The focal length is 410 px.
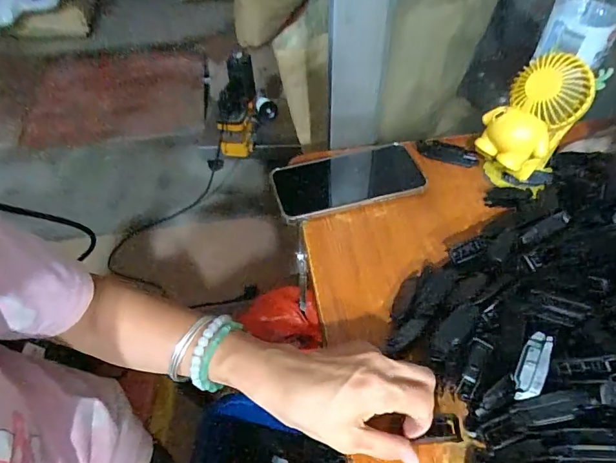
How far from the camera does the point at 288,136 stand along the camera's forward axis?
124.5cm

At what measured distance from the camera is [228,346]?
0.32 meters

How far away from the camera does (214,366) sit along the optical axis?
0.31 m

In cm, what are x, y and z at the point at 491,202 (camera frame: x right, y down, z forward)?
(20.3, -3.2, 45.6)

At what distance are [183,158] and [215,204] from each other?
240mm

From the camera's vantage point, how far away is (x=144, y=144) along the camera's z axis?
1513 millimetres

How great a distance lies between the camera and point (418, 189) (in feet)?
1.50

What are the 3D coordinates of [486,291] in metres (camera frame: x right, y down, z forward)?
(0.150, 0.051, 0.345)

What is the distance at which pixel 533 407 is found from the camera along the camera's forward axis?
0.28m

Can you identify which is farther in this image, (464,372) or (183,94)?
(183,94)

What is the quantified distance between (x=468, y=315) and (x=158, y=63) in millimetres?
1923

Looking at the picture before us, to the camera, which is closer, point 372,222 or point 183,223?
point 372,222

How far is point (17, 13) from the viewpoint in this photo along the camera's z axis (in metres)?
1.75

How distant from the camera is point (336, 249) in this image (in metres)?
0.42

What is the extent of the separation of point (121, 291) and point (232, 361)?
125 millimetres

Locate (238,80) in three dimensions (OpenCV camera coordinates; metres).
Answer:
(-0.217, -0.472, 1.287)

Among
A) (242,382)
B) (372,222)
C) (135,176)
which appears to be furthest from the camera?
(135,176)

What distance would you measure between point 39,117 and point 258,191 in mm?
1050

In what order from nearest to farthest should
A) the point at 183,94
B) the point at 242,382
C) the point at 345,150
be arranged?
1. the point at 242,382
2. the point at 345,150
3. the point at 183,94

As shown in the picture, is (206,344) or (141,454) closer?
(206,344)

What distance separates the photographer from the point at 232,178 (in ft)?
4.55

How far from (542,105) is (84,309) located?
1.421 ft

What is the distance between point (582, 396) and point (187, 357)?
10.97 inches
